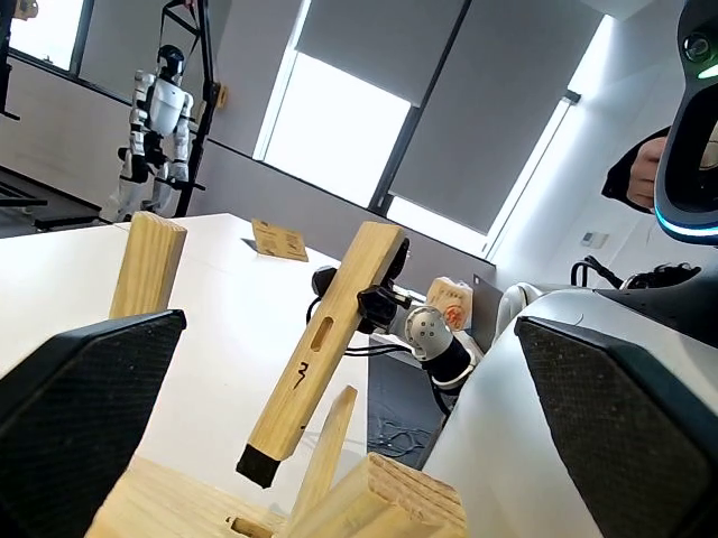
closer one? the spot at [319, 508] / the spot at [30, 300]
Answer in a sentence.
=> Between the spot at [319, 508] and the spot at [30, 300], the one closer to the camera is the spot at [319, 508].
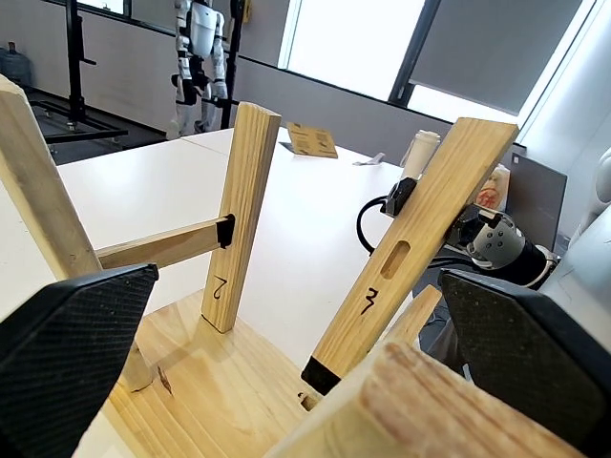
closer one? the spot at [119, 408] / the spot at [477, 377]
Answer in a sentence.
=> Between the spot at [119, 408] and the spot at [477, 377], the one closer to the camera is the spot at [477, 377].
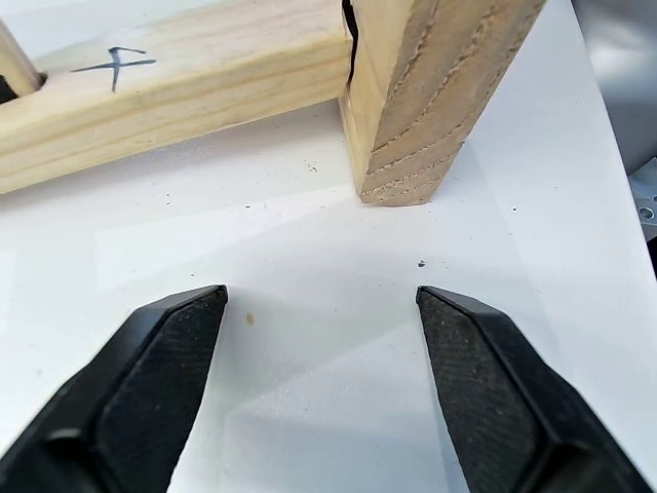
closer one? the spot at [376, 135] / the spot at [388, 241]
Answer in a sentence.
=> Between the spot at [376, 135] and the spot at [388, 241], the one closer to the camera is the spot at [376, 135].
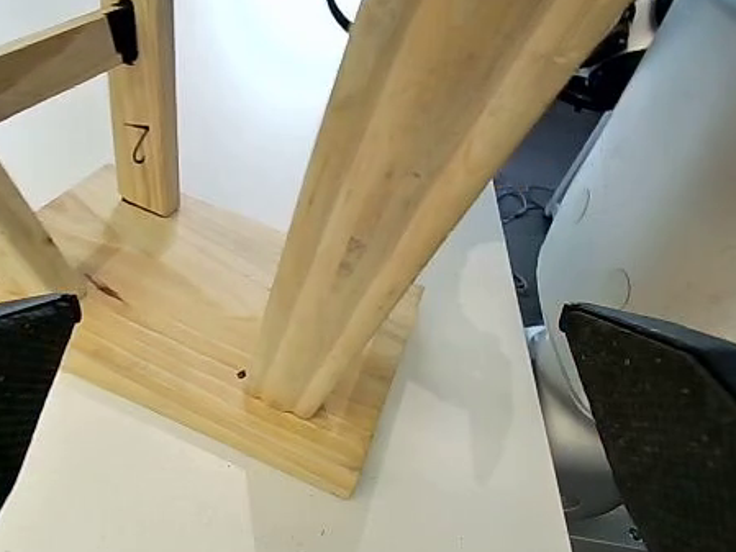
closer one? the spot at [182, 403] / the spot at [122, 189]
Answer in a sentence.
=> Between the spot at [182, 403] and the spot at [122, 189], the one closer to the camera is the spot at [182, 403].
